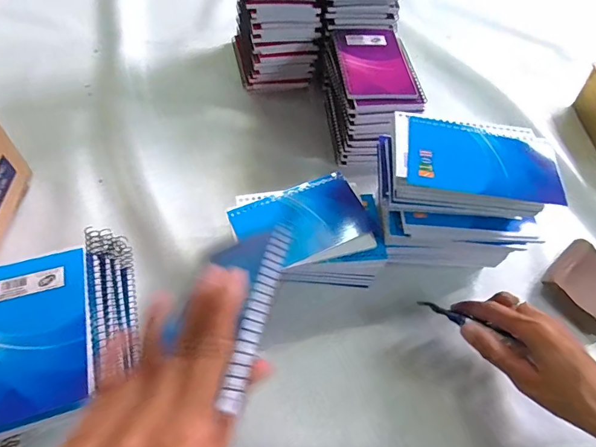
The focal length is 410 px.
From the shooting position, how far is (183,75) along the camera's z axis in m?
0.627

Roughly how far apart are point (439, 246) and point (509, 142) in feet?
0.369

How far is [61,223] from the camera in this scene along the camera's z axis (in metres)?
0.456

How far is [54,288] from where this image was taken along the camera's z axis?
0.345 metres

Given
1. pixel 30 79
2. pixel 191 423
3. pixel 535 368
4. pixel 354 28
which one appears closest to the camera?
pixel 191 423

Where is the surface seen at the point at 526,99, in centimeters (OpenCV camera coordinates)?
(36.5, -19.7, 63.6)

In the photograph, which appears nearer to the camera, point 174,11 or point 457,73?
point 457,73

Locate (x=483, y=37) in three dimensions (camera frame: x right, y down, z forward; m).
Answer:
(0.318, -0.318, 0.686)

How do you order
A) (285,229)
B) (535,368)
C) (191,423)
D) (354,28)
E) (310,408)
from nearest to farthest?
(191,423), (535,368), (310,408), (285,229), (354,28)

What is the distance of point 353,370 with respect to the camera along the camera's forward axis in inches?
15.00

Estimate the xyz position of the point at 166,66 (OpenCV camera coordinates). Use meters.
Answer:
(-0.201, -0.240, 0.634)

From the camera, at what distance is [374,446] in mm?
352

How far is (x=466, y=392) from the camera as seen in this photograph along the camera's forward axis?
0.378m

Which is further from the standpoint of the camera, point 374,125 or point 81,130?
point 81,130

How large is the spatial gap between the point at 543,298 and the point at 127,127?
0.550 meters

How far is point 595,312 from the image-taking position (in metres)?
0.405

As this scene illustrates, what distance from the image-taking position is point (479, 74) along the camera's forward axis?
0.662 meters

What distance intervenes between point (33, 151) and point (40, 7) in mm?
374

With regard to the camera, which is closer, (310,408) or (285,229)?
(310,408)

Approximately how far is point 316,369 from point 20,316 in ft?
0.812

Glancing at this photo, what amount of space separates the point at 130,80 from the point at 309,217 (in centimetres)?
38.2

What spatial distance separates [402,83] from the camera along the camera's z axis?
0.475m

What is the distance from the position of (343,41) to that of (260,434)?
0.447m
